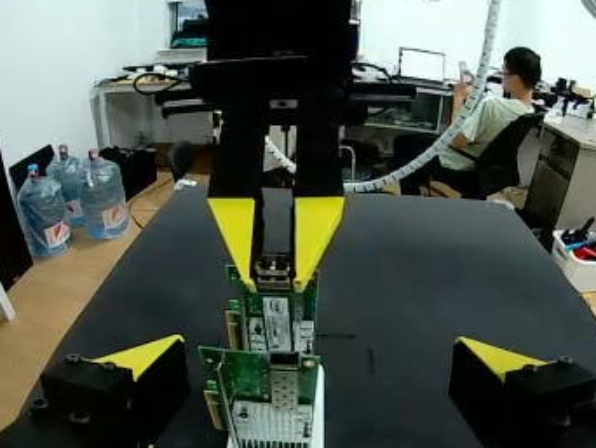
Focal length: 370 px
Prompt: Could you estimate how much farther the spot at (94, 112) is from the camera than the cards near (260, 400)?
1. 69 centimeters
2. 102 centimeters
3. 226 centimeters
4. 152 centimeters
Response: 3

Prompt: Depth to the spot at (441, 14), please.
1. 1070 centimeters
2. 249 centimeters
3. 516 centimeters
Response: 2

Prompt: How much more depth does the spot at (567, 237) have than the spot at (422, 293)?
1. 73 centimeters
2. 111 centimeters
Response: 2

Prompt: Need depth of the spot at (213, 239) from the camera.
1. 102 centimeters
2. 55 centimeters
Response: 2

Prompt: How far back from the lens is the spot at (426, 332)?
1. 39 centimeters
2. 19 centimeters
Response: 1

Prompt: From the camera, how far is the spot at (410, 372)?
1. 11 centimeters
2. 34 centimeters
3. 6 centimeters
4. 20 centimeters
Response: 2

